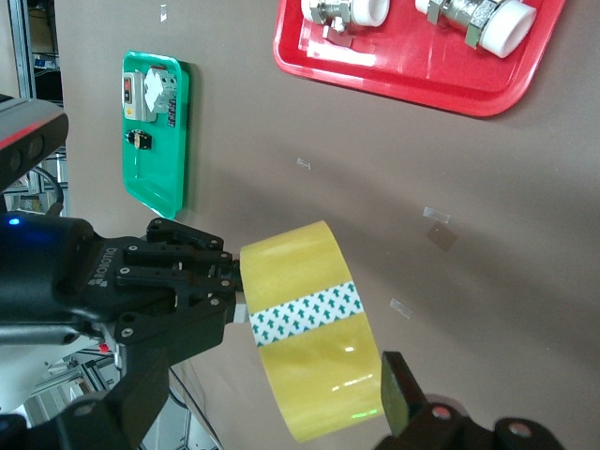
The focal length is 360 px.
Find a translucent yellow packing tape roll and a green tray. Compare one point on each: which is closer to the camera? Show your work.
Translucent yellow packing tape roll: pixel (311, 330), depth: about 20.6 cm
Green tray: pixel (155, 171), depth: about 83.0 cm
Depths: 20.6 < 83.0
Closer: translucent yellow packing tape roll
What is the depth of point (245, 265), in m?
0.225
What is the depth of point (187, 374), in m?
0.916
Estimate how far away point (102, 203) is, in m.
1.135
